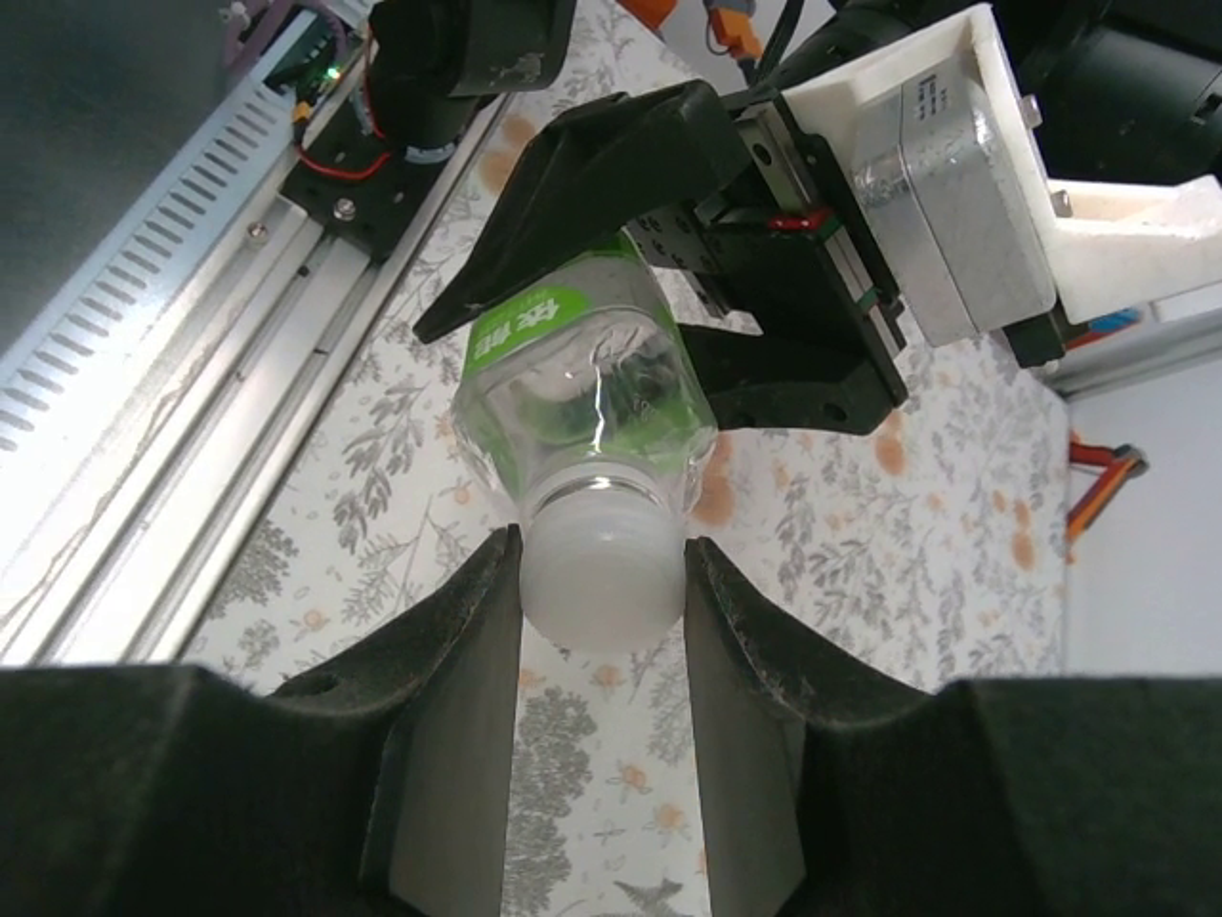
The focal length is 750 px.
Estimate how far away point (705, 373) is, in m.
0.238
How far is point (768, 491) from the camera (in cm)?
58.0
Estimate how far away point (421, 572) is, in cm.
41.9
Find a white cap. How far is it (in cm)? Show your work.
Position in the image: (604, 574)
Opposite edges: (602, 490), (602, 652)
Span in the image = 652 − 490 = 162 px
Actual span ≈ 3.1 cm
Depth = focal length × actual span ÷ span in the image = 750 × 3.1 ÷ 162 = 14.4 cm
